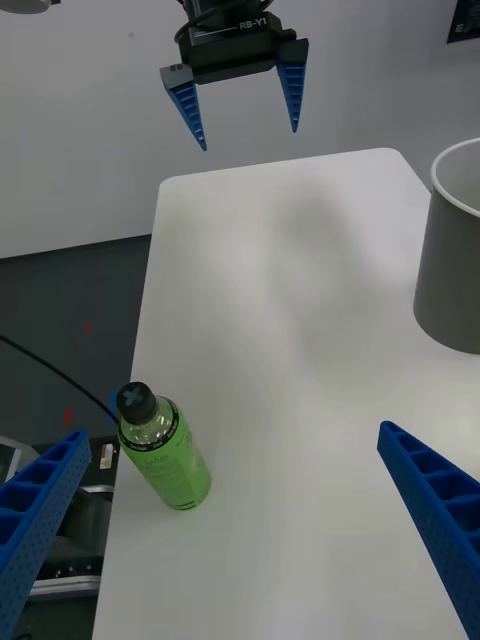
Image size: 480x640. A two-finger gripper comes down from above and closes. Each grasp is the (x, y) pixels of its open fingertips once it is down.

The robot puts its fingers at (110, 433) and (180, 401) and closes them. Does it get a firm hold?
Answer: Yes

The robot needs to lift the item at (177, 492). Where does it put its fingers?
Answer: [[116, 443], [180, 398]]

